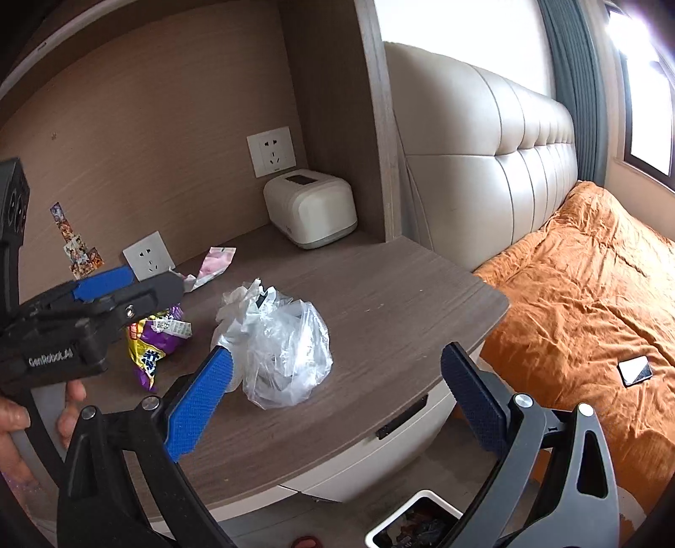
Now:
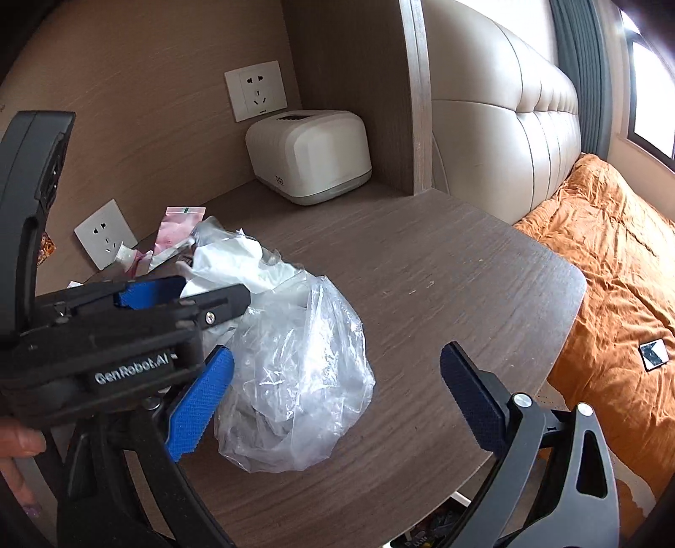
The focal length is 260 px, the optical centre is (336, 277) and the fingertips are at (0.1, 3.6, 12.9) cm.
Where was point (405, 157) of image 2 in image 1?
[380, 213]
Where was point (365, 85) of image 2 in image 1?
[351, 157]
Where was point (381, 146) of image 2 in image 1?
[364, 204]
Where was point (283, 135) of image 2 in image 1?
[290, 196]
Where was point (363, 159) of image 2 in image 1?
[349, 215]
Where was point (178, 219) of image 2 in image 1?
[217, 255]
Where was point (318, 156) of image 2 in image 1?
[315, 214]
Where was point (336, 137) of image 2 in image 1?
[328, 200]
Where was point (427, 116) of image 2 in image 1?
[395, 182]
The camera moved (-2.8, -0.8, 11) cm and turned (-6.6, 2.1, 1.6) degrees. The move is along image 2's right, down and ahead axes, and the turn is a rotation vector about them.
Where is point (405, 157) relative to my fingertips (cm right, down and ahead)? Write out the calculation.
Same point in image 1: (380, 213)
Lens distortion: too large to triangulate
Depth ≈ 24.9 cm
Right of the camera ≈ 7.3 cm
Down from the camera ≈ -12.8 cm
From the fingertips = (right, down, depth) − fingertips = (7.3, -12.8, 24.9) − (0.1, 3.6, 12.9) = (7.2, -16.4, 12.0) cm
Is that point where the fingertips would close? no
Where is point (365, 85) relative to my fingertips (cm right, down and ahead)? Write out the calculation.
Same point in image 1: (351, 157)
Lens distortion: too large to triangulate
Depth ≈ 22.7 cm
Right of the camera ≈ 3.2 cm
Down from the camera ≈ -21.1 cm
From the fingertips = (right, down, depth) − fingertips = (3.2, -21.1, 22.7) − (0.1, 3.6, 12.9) = (3.1, -24.7, 9.8) cm
Is that point where the fingertips would close? no
